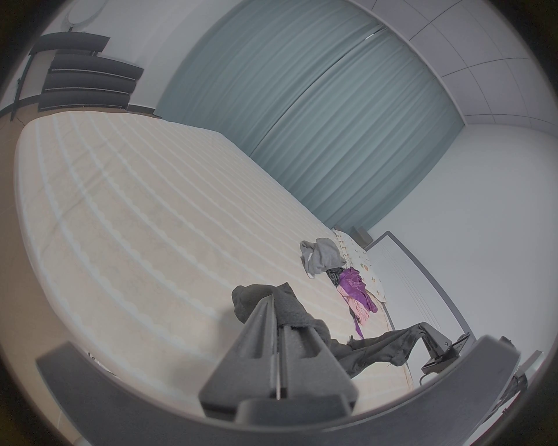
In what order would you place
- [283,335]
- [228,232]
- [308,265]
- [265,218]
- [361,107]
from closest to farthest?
[283,335] → [228,232] → [308,265] → [265,218] → [361,107]

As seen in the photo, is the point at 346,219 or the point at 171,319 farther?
the point at 346,219

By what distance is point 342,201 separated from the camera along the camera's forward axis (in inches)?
66.20

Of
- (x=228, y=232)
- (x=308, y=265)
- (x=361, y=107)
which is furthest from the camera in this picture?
(x=361, y=107)

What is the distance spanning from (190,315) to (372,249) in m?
1.701

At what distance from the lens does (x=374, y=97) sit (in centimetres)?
114.2

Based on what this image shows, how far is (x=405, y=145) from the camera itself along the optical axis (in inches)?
50.68

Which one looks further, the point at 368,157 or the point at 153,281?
the point at 368,157

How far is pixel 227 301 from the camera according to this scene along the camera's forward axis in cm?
28.0

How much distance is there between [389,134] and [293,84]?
1.168 m

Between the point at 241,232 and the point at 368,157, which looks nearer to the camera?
the point at 241,232

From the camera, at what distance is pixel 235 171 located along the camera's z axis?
2.679 feet

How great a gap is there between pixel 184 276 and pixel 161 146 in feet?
1.752

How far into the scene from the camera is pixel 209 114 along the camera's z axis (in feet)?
4.727

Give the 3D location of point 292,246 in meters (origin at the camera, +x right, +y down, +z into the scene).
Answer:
(0.061, 0.101, 0.655)

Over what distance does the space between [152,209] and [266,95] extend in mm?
1669

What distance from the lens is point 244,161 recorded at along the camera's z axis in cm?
110.4

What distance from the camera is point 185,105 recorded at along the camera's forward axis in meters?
1.407

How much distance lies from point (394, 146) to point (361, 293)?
1.656 m

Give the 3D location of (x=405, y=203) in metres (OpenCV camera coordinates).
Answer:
(1.514, -0.233, 1.459)

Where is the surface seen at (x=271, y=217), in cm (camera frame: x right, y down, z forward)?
(-3.1, -2.5, 71.3)

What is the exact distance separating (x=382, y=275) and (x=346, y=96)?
1.796 m

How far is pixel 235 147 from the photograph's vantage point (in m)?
1.235
